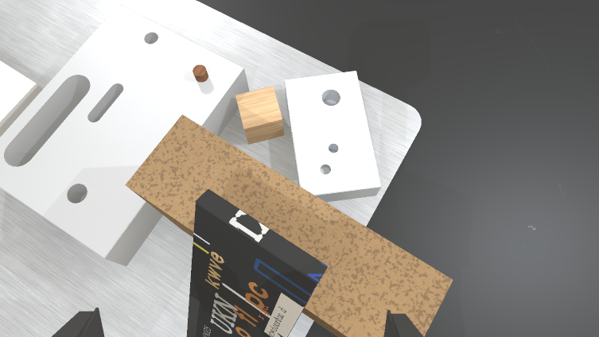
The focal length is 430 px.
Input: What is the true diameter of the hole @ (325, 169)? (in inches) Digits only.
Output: 0.3
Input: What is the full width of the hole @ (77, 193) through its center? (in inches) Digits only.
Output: 0.5
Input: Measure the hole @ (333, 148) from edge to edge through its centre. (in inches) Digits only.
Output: 0.3
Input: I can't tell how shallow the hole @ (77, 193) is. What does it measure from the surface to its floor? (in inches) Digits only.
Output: 0.7
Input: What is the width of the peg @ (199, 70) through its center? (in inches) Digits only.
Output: 0.3
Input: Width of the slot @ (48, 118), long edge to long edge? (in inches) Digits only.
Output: 0.8
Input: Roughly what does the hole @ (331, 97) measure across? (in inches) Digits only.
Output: 0.5
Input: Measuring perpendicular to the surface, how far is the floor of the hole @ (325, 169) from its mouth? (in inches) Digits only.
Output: 0.2
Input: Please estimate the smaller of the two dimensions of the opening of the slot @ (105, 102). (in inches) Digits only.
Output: 0.4
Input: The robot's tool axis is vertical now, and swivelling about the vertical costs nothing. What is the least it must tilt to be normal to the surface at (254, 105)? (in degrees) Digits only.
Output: 0
